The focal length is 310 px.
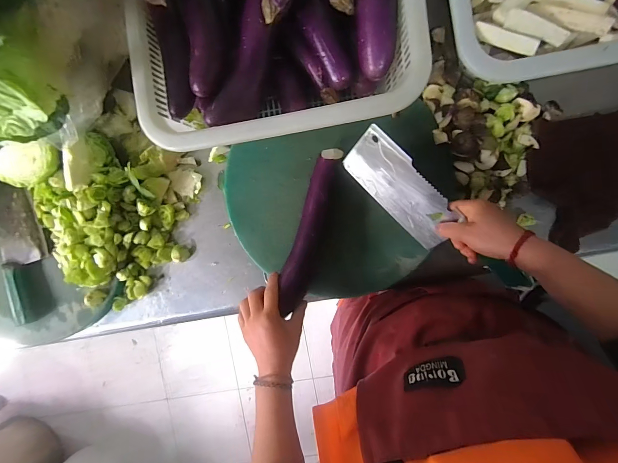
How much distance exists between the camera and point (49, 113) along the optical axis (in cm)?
45.7

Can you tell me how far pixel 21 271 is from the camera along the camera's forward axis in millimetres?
584

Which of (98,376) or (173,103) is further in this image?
(98,376)

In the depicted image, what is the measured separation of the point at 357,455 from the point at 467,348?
150 millimetres

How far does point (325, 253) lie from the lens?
0.52m

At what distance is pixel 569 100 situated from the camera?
588 millimetres

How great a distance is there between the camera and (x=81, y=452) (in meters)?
1.40

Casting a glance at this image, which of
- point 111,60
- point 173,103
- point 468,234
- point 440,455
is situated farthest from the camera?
point 111,60

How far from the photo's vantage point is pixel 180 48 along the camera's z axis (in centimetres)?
46.6

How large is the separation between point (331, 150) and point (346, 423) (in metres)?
0.38

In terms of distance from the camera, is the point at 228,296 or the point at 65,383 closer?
the point at 228,296

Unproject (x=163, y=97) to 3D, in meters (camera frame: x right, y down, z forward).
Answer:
(-0.217, -0.201, 0.466)

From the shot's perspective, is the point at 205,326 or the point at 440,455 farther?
the point at 205,326

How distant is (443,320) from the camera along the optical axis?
40.6 centimetres

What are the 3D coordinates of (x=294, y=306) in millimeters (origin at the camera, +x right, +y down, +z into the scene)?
(-23, 117, 485)

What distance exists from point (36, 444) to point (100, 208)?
1.61 m

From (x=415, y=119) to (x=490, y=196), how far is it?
17.8 centimetres

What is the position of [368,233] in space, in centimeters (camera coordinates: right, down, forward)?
(10.2, 0.4, 53.3)

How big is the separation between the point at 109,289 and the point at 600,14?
83.2 cm

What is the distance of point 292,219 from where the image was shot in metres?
0.55

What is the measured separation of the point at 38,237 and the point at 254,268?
0.41 m

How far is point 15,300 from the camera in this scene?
0.58m

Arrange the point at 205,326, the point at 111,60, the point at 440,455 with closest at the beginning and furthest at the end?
the point at 440,455 < the point at 111,60 < the point at 205,326
